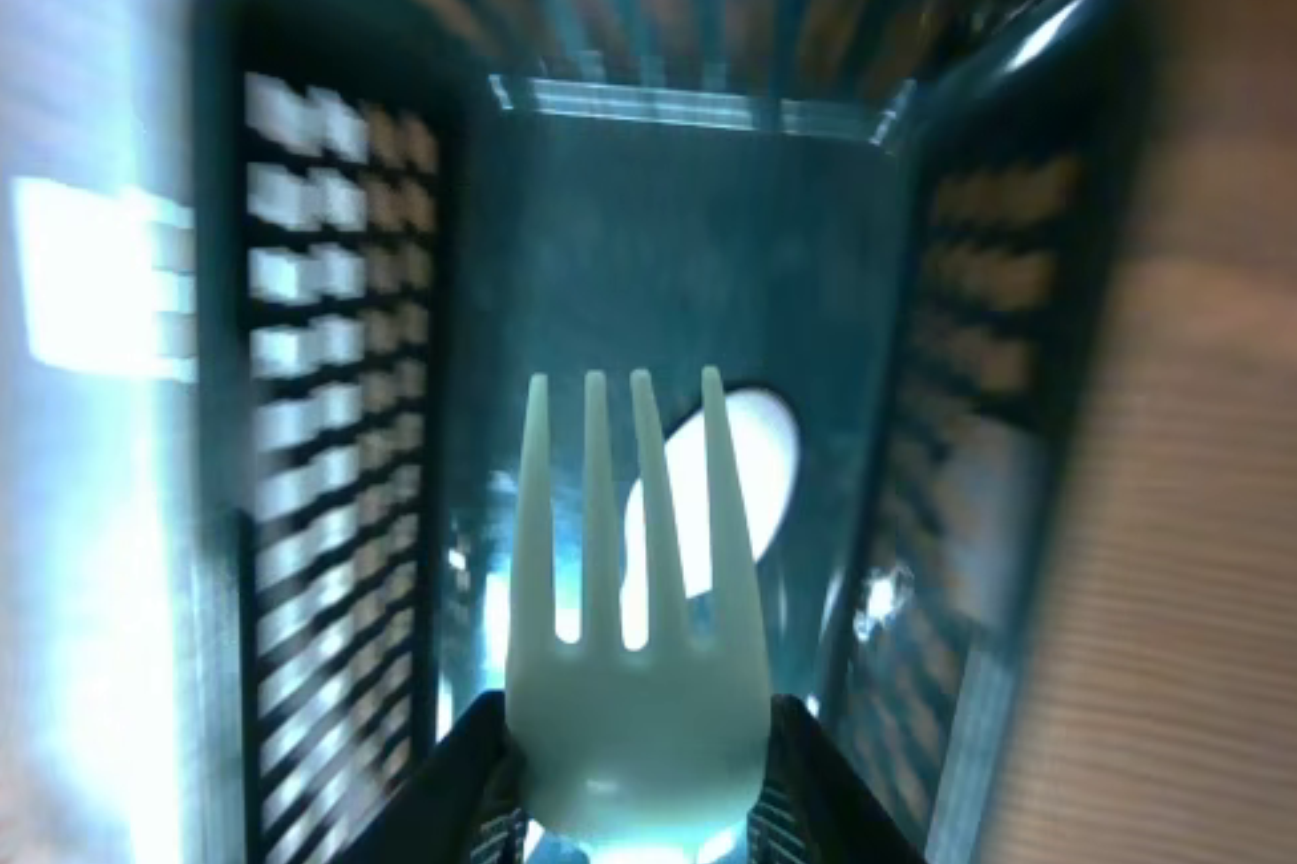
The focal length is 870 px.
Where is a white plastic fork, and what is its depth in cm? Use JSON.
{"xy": [636, 724], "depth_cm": 8.7}
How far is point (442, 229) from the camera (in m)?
0.195
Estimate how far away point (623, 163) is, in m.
0.195
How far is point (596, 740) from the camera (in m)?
0.086
